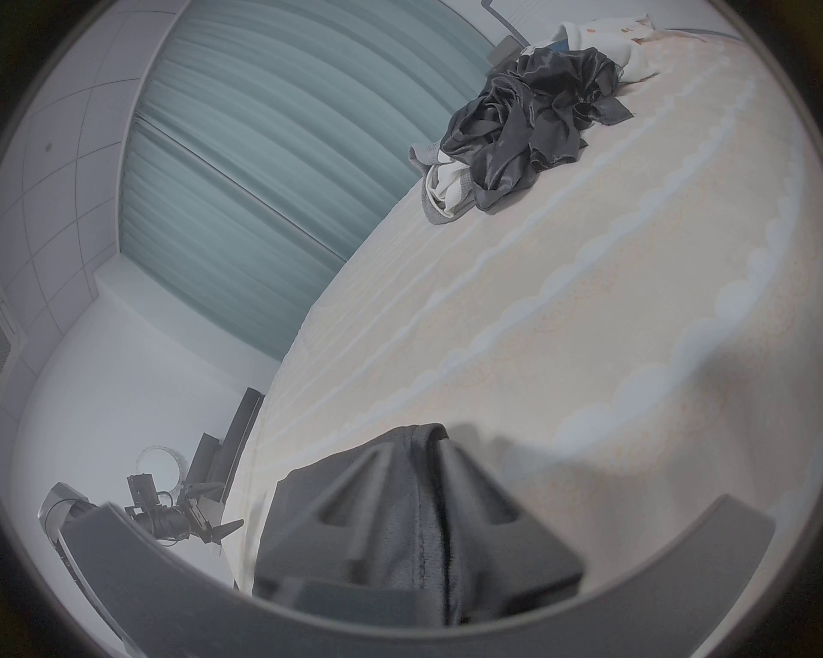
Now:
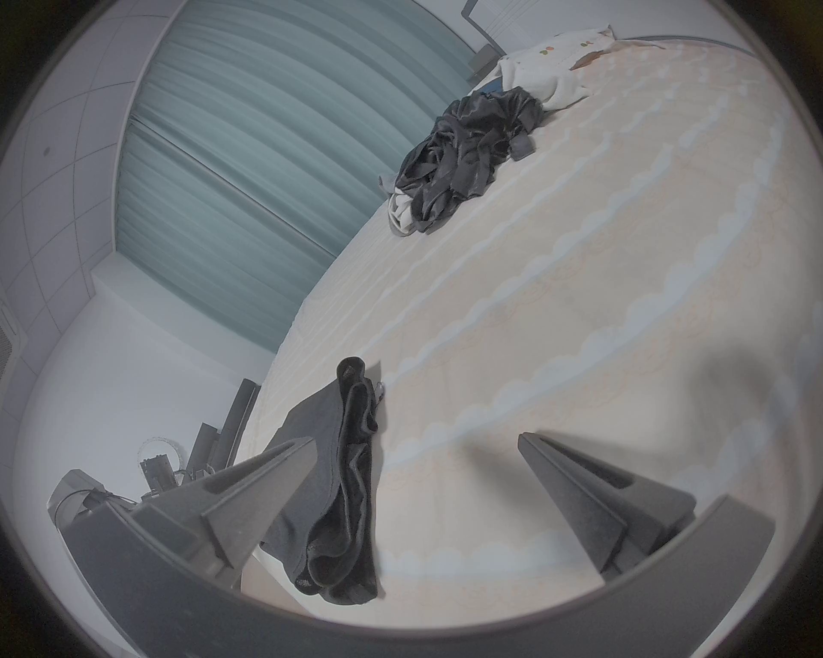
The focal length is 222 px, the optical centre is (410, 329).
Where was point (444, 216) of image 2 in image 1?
[520, 189]
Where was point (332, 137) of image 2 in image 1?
[344, 133]
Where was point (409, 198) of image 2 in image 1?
[462, 165]
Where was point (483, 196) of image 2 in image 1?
[581, 161]
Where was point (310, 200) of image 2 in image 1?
[319, 200]
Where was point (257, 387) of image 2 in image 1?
[261, 398]
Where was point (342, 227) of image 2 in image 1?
[353, 229]
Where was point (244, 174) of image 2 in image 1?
[249, 172]
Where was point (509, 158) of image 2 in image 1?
[597, 123]
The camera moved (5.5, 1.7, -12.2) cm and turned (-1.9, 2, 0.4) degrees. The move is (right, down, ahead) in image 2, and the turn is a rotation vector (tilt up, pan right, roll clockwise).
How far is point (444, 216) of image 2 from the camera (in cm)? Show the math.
In image 1: (520, 189)
Lens distortion: too large to triangulate
Depth ≈ 31.3 cm
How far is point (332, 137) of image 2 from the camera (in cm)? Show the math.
In image 1: (344, 133)
Lens distortion: too large to triangulate
Depth ≈ 108.7 cm
